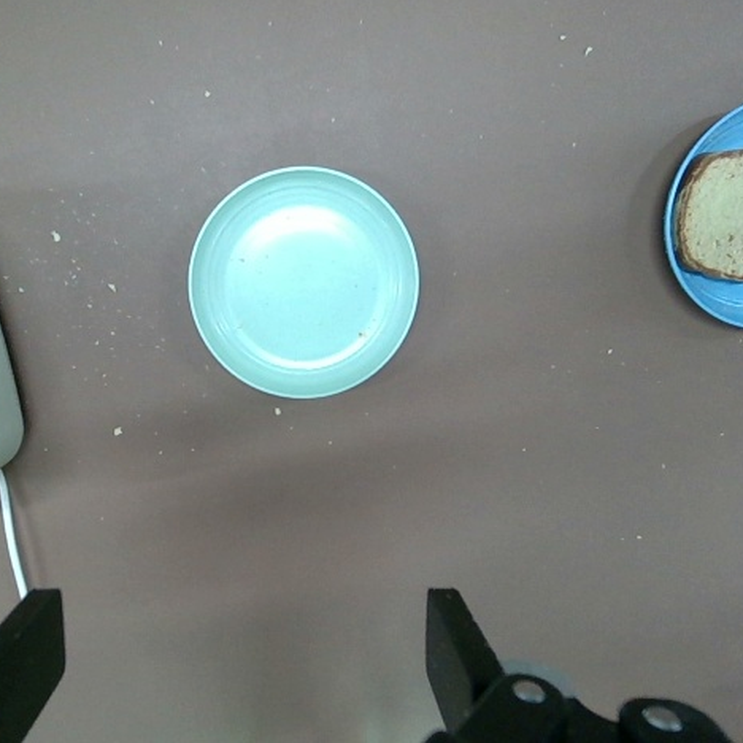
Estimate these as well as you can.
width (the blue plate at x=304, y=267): 19.9 cm
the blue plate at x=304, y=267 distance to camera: 54.6 cm
